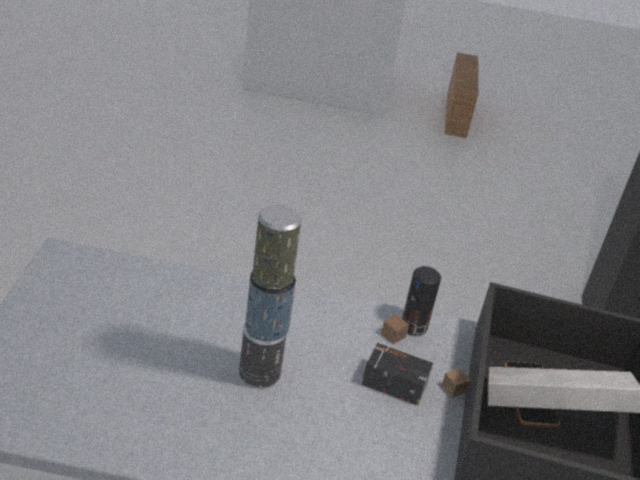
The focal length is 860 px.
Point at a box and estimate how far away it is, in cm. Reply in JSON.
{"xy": [397, 373], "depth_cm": 148.7}
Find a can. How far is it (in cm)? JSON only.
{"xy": [269, 311], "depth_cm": 138.2}
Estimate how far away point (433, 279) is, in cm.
157.7
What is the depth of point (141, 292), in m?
1.65
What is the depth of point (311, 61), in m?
4.11
